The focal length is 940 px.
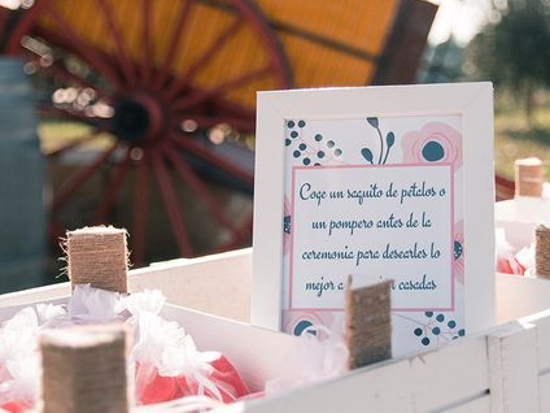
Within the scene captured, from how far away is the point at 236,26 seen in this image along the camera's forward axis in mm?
4736

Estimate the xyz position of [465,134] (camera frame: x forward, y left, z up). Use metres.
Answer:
(0.96, -0.20, 0.07)

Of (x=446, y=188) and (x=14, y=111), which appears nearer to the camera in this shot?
(x=446, y=188)

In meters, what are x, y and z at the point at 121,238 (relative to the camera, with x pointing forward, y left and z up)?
(1.06, 0.17, -0.04)

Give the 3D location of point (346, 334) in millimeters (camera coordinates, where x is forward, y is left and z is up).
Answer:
(757, -58, -103)

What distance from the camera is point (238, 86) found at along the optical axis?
15.7 ft

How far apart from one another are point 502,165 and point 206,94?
8178mm

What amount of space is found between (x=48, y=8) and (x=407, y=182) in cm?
429

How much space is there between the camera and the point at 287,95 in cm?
102

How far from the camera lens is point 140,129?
15.6 feet

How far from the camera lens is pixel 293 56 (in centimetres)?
468

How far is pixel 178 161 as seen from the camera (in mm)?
4743

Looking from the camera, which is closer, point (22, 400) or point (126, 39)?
point (22, 400)

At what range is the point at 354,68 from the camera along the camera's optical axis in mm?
4596

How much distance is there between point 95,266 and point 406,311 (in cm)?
36

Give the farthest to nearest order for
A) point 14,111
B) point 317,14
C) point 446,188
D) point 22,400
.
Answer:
point 317,14 → point 14,111 → point 446,188 → point 22,400

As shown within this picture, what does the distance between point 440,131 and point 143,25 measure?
4.03 m

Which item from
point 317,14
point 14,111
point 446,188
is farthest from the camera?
point 317,14

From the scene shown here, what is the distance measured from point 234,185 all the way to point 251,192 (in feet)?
0.34

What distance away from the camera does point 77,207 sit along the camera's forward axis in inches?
201

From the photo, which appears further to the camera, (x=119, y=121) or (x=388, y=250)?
(x=119, y=121)

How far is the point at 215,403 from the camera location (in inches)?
30.5

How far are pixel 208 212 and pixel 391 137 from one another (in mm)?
4121
